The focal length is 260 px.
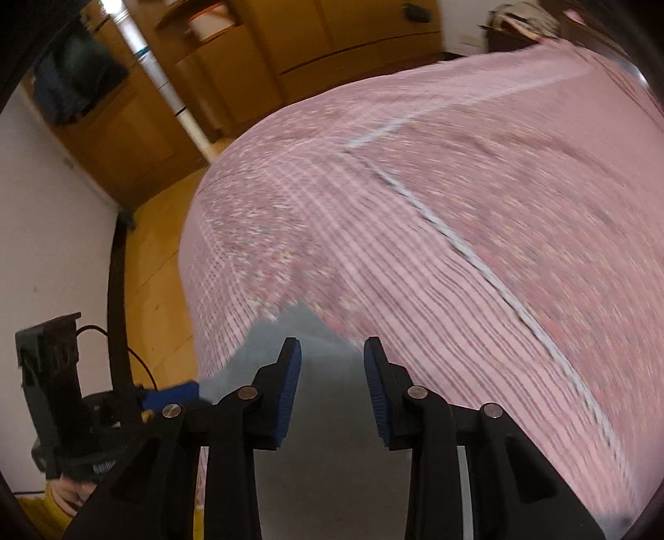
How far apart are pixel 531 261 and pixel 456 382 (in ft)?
0.375

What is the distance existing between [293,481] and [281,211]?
254 millimetres

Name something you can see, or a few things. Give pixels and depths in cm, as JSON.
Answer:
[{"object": "grey pants", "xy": [328, 449], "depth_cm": 13.7}]

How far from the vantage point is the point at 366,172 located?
0.833ft

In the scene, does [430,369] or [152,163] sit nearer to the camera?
[430,369]

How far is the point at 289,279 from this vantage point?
8.67 inches

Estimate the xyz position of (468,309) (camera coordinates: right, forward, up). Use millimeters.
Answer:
(95, 157, -25)

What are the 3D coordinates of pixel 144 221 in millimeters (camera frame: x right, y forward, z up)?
(-1463, 1527, 412)

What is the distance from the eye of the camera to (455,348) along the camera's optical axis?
147 mm

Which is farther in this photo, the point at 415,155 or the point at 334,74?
the point at 334,74

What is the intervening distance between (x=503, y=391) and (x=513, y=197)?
0.570ft

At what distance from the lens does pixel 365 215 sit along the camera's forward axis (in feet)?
0.734

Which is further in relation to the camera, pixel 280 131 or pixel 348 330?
pixel 280 131

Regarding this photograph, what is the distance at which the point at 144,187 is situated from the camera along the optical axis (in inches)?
52.46

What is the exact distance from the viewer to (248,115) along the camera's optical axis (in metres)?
1.244

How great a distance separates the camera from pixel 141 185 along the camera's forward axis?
1302 millimetres

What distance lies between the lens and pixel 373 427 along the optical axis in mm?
137

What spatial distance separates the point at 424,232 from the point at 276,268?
13.7 cm
